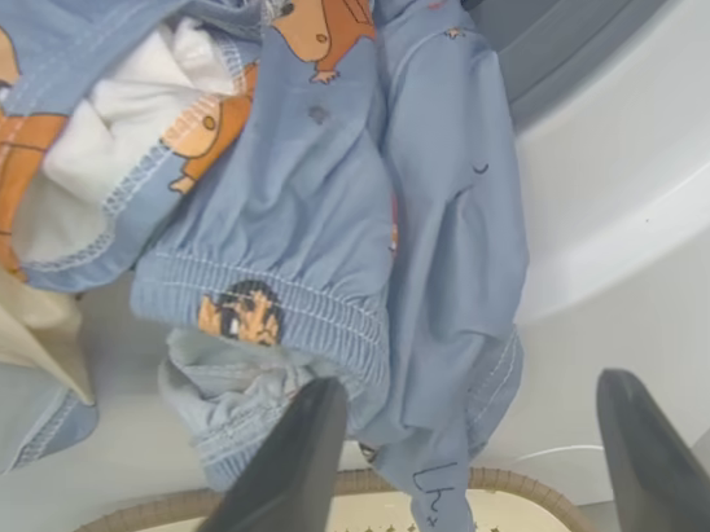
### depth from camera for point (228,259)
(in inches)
roughly 5.9 in

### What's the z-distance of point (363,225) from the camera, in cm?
roughly 15.6 cm

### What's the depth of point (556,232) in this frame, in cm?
roughly 24.2 cm

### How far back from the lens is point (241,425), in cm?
roughly 18.8 cm

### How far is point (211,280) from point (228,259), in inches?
roughly 0.2 in

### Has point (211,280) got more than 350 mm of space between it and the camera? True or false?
false

